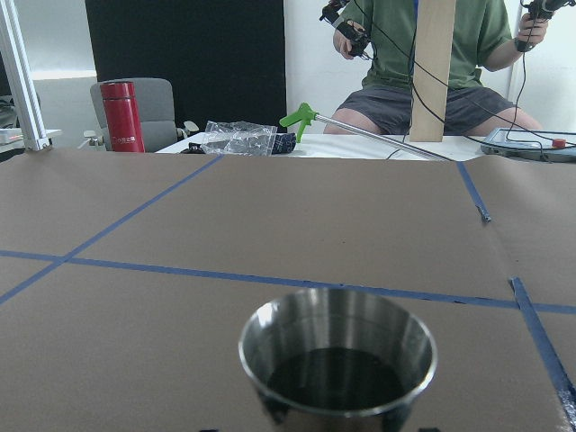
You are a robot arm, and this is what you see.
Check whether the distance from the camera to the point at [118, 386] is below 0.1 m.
No

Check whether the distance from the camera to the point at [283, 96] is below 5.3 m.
Yes

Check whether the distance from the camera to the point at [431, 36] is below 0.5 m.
No

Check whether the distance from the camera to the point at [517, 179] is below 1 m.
Yes

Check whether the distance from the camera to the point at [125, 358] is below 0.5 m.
Yes

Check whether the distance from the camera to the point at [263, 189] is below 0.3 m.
No

